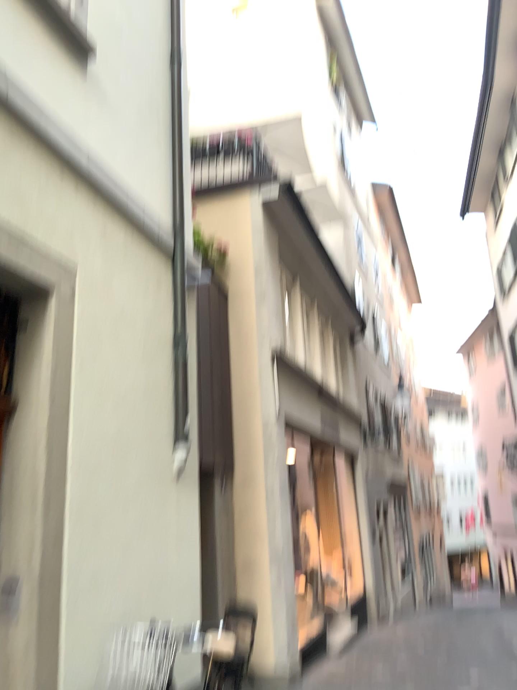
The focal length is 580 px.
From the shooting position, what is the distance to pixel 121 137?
13.9ft

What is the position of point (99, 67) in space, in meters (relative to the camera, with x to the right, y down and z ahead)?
(-1.12, -1.92, 4.03)

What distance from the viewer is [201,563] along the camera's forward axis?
174 inches

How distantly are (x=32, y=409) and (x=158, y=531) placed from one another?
1.39 metres

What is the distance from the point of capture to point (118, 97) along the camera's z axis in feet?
13.9

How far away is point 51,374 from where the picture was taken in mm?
3078

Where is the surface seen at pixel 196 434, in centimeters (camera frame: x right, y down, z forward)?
(-51, 73, 467)

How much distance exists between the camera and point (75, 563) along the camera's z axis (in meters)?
2.99

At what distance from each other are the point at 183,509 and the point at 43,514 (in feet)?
5.33

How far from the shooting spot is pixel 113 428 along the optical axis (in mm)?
3529

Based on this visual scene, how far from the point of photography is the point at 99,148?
12.7ft

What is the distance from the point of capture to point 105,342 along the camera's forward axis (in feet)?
11.8

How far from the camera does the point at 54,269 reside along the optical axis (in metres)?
3.14

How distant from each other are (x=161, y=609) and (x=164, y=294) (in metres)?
2.31

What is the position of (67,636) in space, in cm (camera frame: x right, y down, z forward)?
(-94, 143, 282)

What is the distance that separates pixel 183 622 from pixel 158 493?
942 millimetres

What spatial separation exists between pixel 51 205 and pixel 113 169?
934 millimetres
